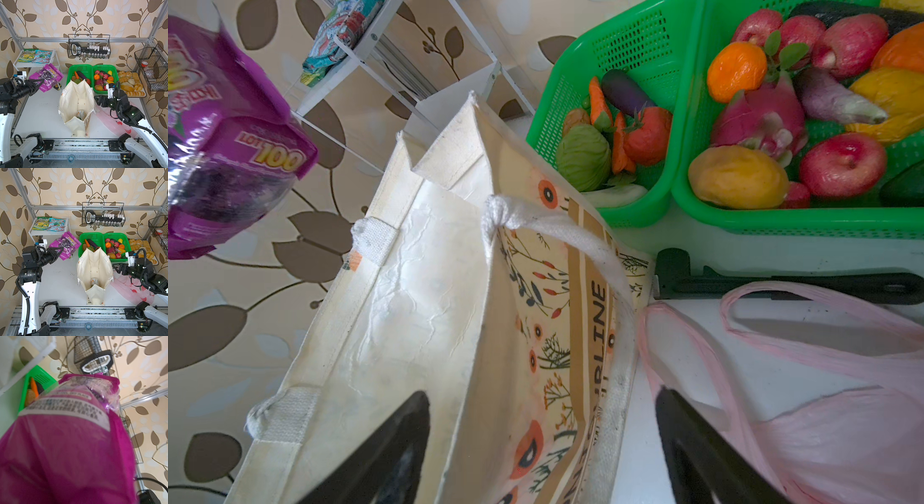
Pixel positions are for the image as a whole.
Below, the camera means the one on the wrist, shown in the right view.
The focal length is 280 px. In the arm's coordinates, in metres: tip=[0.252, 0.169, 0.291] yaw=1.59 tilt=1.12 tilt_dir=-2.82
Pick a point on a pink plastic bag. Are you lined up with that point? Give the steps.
Pink plastic bag: at (829, 416)
Going straight down, the gripper lands at: (683, 426)
Offset right in the image ~ 0.120 m
Offset up in the image ~ 0.004 m
Image right, in the arm's axes = (cos(yaw), sin(yaw)) = (cos(1.59), sin(1.59)) = (-0.019, 1.000)
Image up, in the arm's axes = (-sin(yaw), cos(yaw)) = (-1.000, -0.019)
Move = offset right * image right + offset up * image up = 0.120 * (-0.019, 1.000) + 0.004 * (-1.000, -0.019) = (-0.006, 0.120) m
Goal = tip + move = (0.252, 0.169) + (-0.006, 0.120) = (0.246, 0.289) m
Distance to move = sqrt((-0.006)**2 + 0.120**2) = 0.120 m
Lined up (within 0.02 m)? 0.120 >= 0.02, so no
